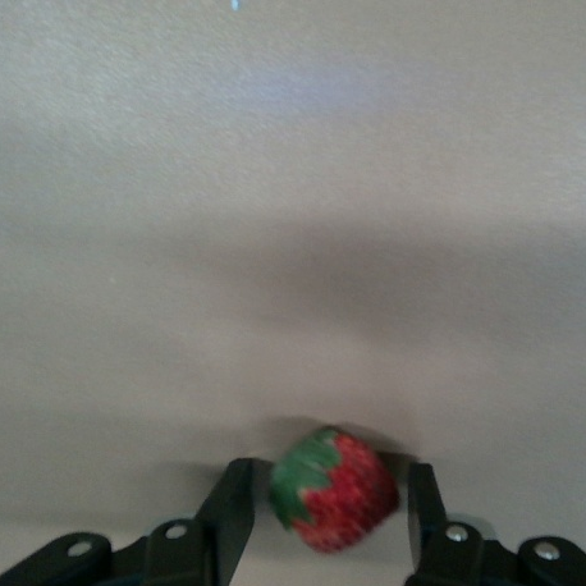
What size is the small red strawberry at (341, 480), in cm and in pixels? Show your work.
Real size ≈ 3.1 cm
Opposite edges: (288, 528), (374, 451)
Apparent size = √((374 - 288)² + (528 - 451)²) = 115 px
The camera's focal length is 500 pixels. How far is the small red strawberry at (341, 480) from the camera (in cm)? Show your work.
Depth = focal length × real size / apparent size = 500 × 3.1 / 115 = 13.5 cm
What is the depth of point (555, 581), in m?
0.097
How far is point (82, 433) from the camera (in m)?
0.147
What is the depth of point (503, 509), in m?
0.165
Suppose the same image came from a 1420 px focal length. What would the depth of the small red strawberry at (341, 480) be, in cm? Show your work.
Depth = focal length × real size / apparent size = 1420 × 3.1 / 115 = 38.3 cm
